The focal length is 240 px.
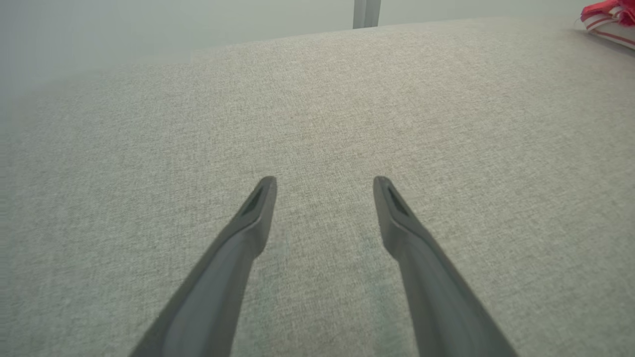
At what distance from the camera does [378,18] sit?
2.076ft

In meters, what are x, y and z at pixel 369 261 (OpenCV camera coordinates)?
(0.026, 0.045, 0.121)

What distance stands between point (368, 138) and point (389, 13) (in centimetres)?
62.5

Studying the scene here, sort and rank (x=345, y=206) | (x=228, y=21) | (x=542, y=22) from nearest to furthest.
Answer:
(x=345, y=206) → (x=542, y=22) → (x=228, y=21)

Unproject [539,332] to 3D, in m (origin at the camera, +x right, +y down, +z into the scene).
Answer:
(0.100, 0.073, 0.102)

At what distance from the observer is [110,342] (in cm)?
10.0

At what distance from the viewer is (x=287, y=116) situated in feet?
0.62

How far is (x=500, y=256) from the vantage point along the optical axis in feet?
0.40

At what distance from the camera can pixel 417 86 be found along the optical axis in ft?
0.70

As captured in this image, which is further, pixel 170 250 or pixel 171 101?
pixel 171 101

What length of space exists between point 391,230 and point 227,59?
10.76 inches

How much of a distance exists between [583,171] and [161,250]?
264 mm

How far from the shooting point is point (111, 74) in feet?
0.88

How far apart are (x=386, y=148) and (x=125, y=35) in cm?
64.0

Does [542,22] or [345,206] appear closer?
[345,206]

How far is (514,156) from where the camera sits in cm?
16.1

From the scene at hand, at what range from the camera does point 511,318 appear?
0.11 meters

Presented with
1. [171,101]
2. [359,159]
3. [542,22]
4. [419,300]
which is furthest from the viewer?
[542,22]

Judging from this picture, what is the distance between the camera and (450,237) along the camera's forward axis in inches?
5.01

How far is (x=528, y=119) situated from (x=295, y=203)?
0.632 ft

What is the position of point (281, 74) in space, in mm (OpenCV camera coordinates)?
(-35, -95, 238)

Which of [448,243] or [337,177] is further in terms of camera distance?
[337,177]

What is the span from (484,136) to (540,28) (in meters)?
0.31
